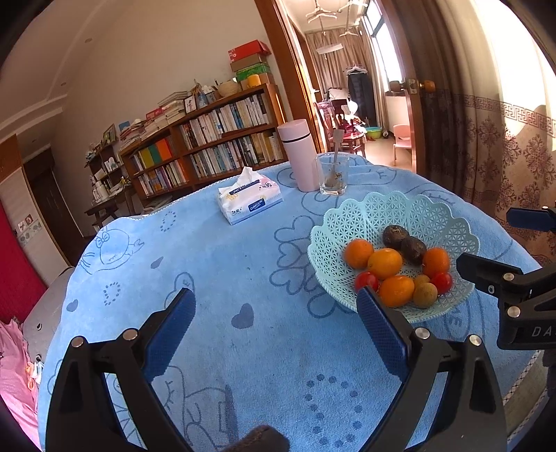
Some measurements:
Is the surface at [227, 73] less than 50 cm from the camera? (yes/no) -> no
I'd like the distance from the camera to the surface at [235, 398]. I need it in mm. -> about 162 mm
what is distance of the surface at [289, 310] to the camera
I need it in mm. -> about 243 mm
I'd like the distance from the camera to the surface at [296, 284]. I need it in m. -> about 0.274 m
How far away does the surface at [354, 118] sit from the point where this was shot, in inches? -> about 117.8 in
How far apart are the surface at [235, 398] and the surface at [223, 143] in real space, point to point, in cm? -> about 153.2 cm
